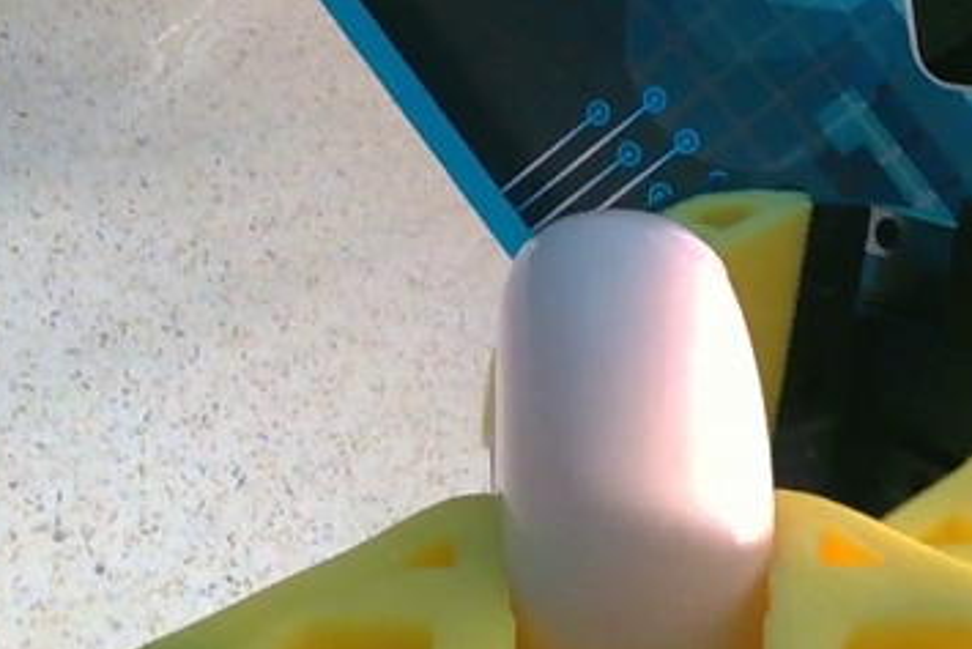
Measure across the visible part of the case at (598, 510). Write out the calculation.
Actual size ≈ 1.9 cm
Edge pixels: (502, 510), (773, 510)
Apparent size = 773 − 502 = 271 px
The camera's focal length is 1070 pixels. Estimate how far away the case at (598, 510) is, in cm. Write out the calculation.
Depth = focal length × actual size ÷ apparent size = 1070 × 1.9 ÷ 271 = 7.5 cm
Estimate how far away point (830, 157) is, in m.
0.71
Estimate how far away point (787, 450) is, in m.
0.18
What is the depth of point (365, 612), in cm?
6.9
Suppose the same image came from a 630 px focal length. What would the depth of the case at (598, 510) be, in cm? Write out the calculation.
Depth = focal length × actual size ÷ apparent size = 630 × 1.9 ÷ 271 = 4.4 cm
